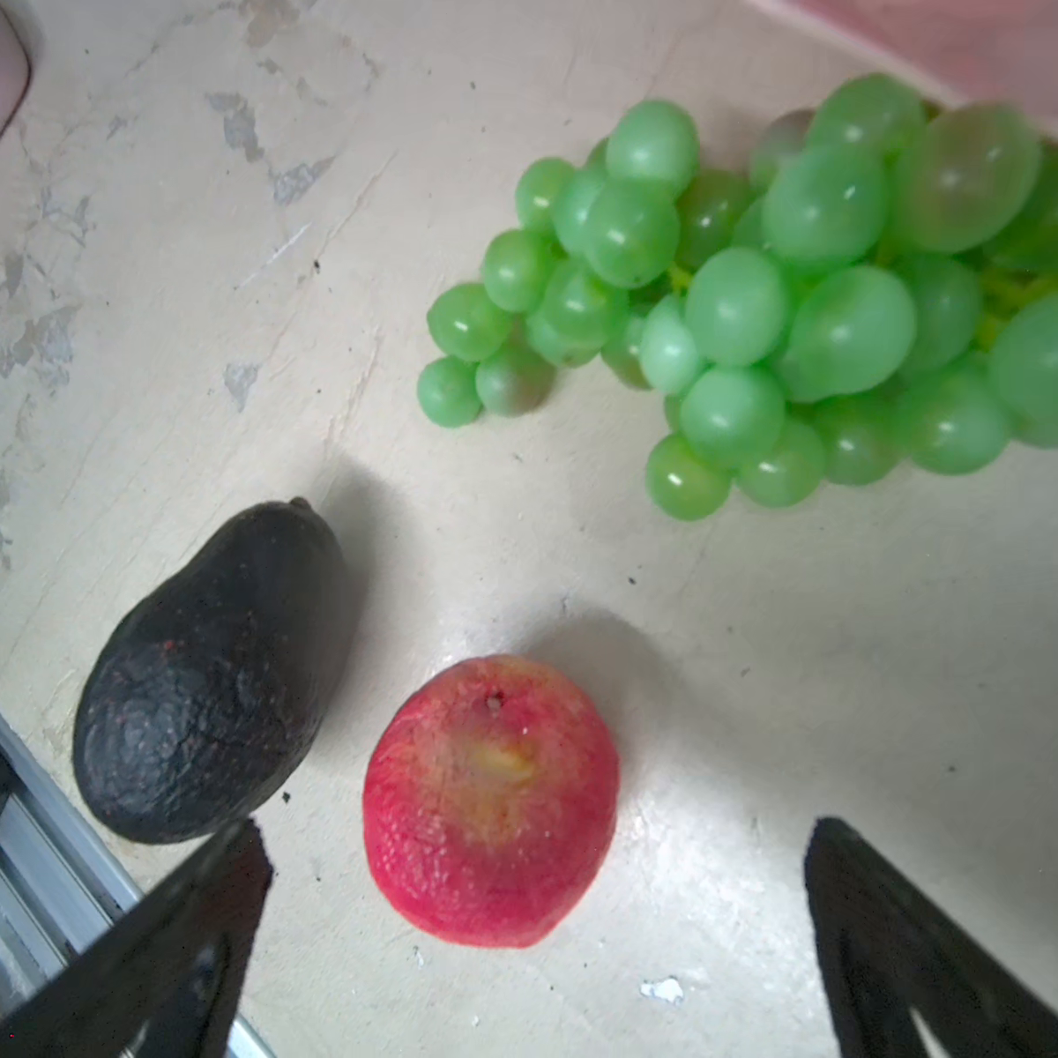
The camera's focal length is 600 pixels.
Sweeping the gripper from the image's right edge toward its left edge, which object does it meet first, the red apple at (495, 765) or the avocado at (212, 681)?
The red apple
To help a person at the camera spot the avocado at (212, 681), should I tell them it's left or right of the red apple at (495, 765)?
Left
